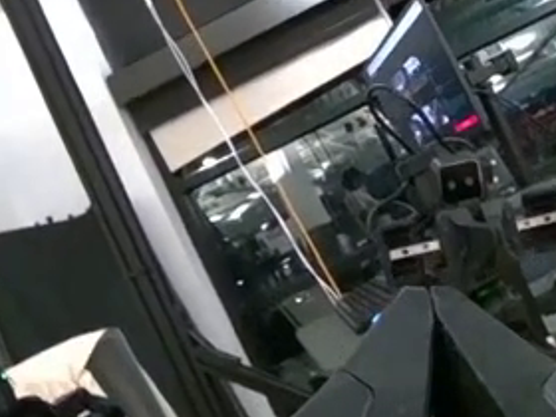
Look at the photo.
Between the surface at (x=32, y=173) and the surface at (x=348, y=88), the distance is 1938 mm.
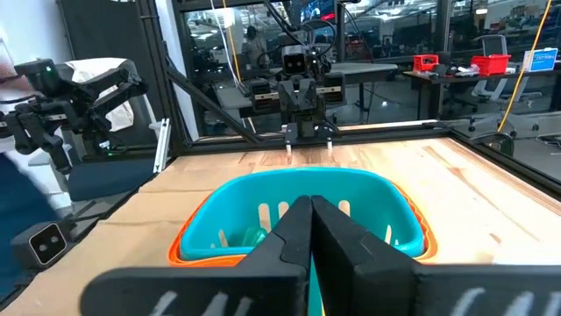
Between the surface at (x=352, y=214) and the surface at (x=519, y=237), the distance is 215 mm.
